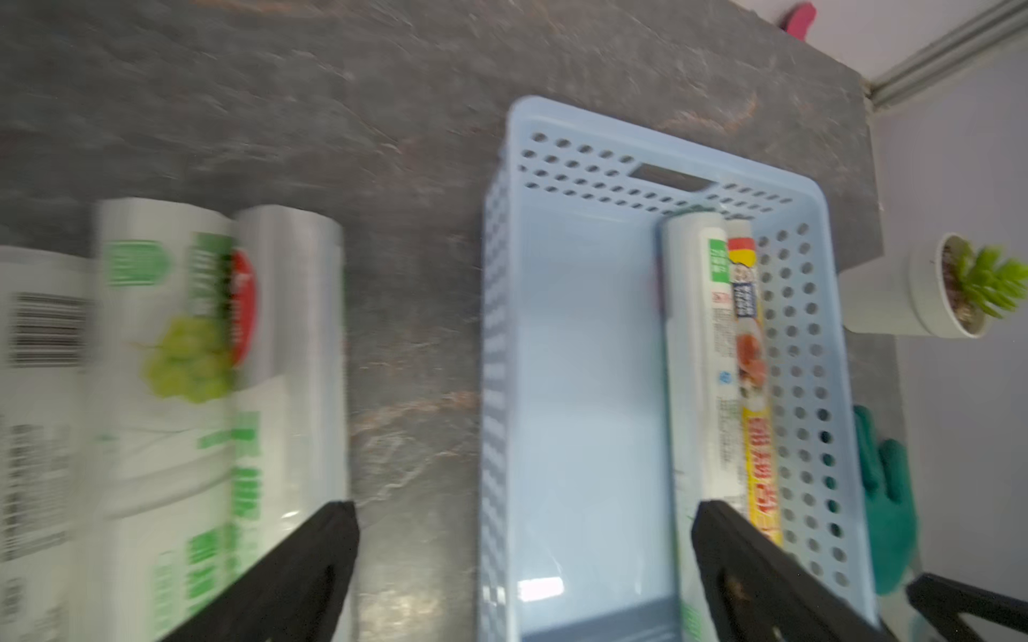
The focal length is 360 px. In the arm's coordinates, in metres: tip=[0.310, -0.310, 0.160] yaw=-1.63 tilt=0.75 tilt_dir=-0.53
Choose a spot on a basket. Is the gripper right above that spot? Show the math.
Basket: at (589, 353)
Spot straight below the gripper: (427, 443)
Error right in the picture ~ 0.118 m
Error up in the picture ~ 0.055 m
Picture right, in the arm's axes = (cos(yaw), sin(yaw)) = (cos(-1.63), sin(-1.63)) = (-0.059, -0.998)
Picture up, in the arm's axes = (-sin(yaw), cos(yaw)) = (0.998, -0.059)
Move = error right * picture right + error up * picture up = 0.118 * (-0.059, -0.998) + 0.055 * (0.998, -0.059) = (0.048, -0.121) m
Target = tip + move = (0.310, -0.310) + (0.048, -0.121) = (0.358, -0.431) m
Length of the move = sqrt(0.048**2 + (-0.121)**2) = 0.130 m
Lined up (within 0.02 m)? 0.130 >= 0.02, so no
